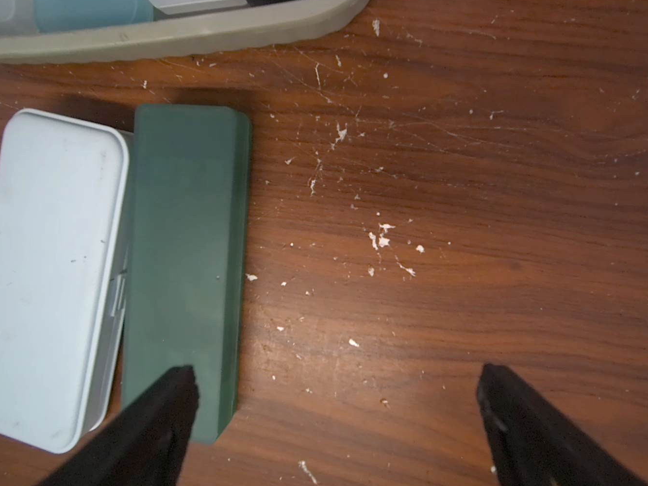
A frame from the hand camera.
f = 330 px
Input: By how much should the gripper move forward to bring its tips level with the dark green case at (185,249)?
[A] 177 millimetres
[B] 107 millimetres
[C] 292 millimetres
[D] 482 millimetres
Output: [B] 107 millimetres
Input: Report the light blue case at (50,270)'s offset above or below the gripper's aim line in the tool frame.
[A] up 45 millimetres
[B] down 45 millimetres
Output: [B] down 45 millimetres
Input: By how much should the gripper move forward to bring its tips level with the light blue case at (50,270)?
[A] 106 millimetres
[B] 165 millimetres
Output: [A] 106 millimetres
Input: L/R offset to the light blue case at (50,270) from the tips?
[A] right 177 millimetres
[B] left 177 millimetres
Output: [B] left 177 millimetres
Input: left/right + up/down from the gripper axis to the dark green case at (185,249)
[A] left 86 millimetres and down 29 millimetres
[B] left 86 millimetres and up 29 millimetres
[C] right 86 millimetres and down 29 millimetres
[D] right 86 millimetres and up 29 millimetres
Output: [A] left 86 millimetres and down 29 millimetres
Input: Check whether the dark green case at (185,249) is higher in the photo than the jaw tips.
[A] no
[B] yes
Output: [B] yes
